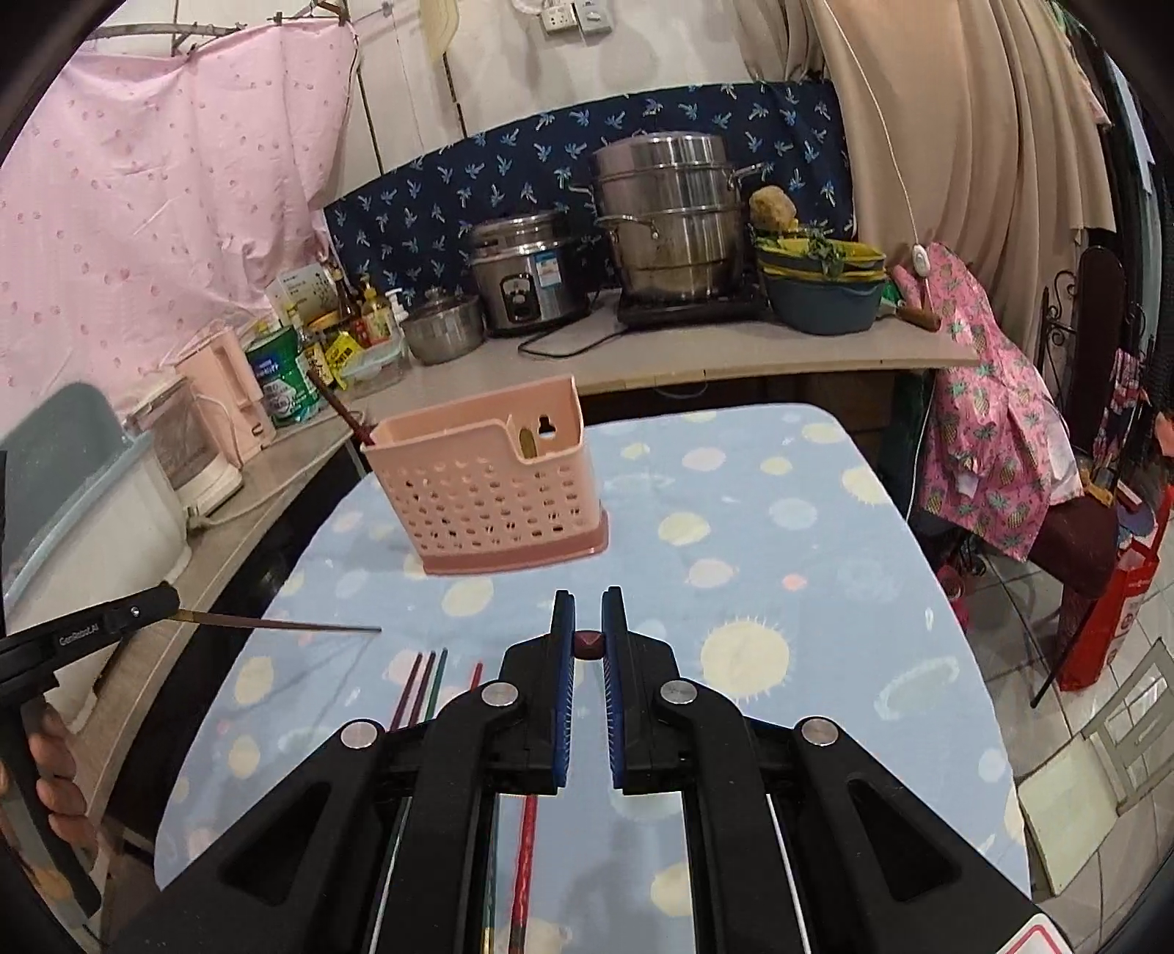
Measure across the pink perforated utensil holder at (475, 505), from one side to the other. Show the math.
Physical size ≈ 16.0 cm
Edges: (464, 399), (505, 570)
Size in pixels = √((505 - 464)² + (570 - 399)²) = 176 px
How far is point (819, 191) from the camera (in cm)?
79.5
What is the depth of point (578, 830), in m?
0.21
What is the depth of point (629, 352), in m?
0.74
